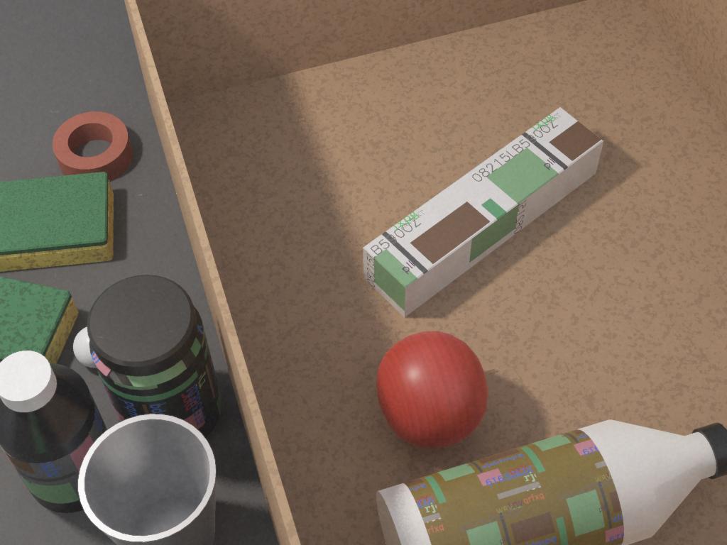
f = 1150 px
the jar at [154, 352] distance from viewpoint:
62.1 centimetres.
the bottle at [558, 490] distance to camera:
61.9 centimetres.
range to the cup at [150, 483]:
67.6 centimetres.
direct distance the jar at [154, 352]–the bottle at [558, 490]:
22.9 centimetres.
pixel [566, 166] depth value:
78.0 centimetres.
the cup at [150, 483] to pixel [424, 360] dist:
17.6 centimetres.
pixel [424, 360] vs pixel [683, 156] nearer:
Pixel [424, 360].
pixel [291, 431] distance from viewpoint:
71.5 centimetres.
